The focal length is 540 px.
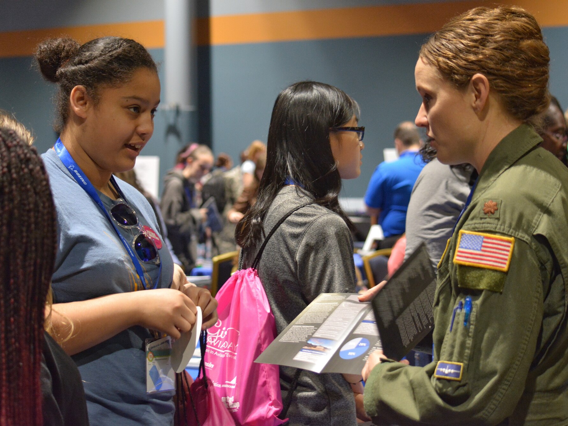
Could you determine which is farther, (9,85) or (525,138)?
(9,85)

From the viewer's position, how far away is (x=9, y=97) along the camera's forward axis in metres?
7.15

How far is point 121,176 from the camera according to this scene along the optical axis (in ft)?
11.1

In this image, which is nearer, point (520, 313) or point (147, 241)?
point (520, 313)

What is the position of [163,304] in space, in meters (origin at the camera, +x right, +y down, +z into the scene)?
(-0.26, 0.19, 1.14)

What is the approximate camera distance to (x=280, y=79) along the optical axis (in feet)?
30.3

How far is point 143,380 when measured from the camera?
119 cm

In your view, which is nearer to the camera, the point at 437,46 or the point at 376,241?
the point at 437,46

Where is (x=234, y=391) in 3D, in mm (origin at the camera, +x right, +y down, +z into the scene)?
(-132, 476, 1437)

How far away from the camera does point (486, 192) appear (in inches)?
38.5

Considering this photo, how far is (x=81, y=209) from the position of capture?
3.82 feet

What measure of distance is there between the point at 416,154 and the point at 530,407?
180 cm

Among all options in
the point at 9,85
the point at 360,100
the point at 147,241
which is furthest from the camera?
the point at 360,100

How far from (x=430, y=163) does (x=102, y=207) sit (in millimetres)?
1577

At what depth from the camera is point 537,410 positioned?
38.4 inches

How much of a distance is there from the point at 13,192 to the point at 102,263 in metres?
0.44

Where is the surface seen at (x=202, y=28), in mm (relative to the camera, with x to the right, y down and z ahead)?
(-1428, -3250, 9446)

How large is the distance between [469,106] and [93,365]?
3.04 feet

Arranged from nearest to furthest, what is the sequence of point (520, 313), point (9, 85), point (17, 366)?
point (17, 366) → point (520, 313) → point (9, 85)

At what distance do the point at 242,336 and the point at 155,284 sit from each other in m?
0.32

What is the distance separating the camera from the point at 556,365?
986 mm

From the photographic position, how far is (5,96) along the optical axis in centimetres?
717

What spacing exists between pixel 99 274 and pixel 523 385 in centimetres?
84
